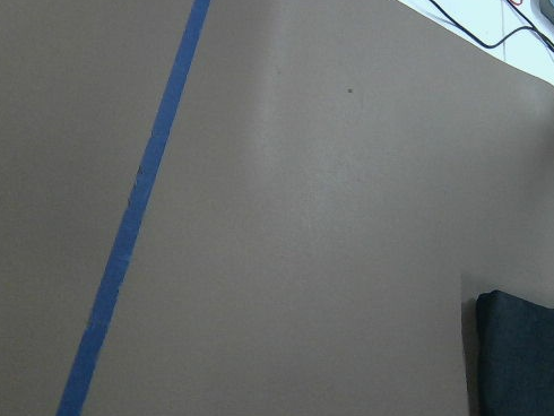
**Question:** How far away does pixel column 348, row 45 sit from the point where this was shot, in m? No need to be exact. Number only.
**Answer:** 0.40

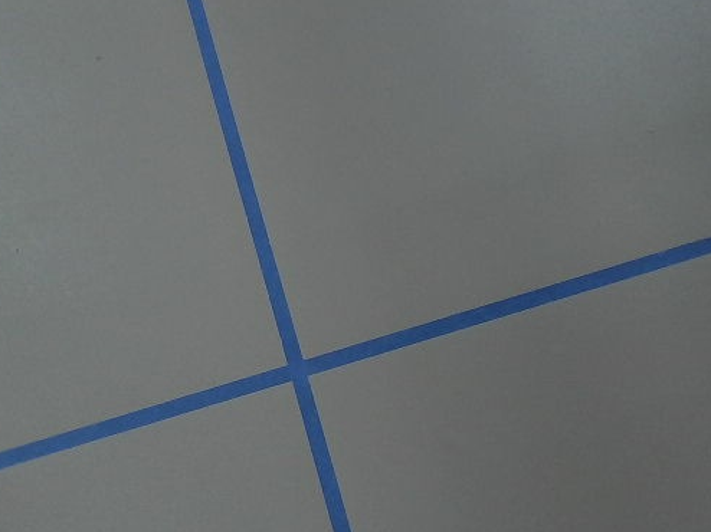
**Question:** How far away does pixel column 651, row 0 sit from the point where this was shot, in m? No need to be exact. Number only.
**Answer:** 0.45

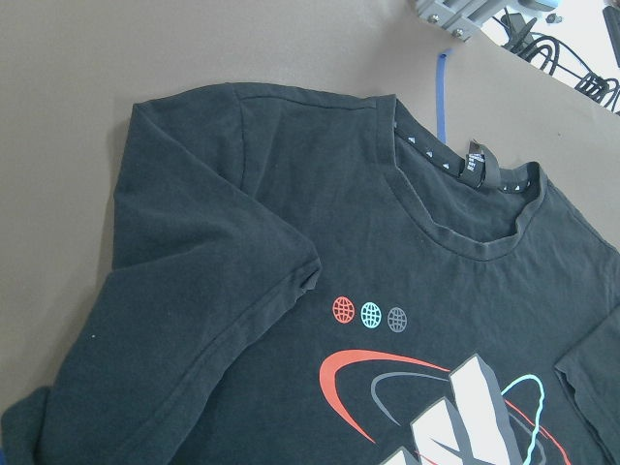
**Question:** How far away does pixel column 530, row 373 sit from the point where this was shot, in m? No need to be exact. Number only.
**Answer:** 0.38

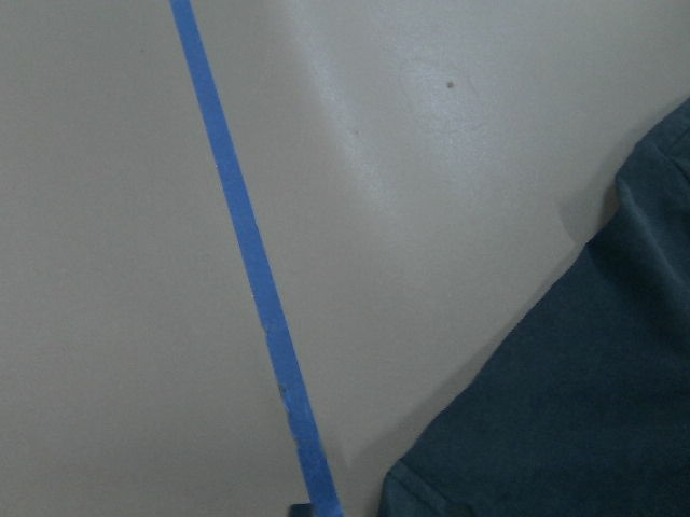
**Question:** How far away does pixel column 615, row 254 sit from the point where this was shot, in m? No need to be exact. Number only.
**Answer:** 0.23

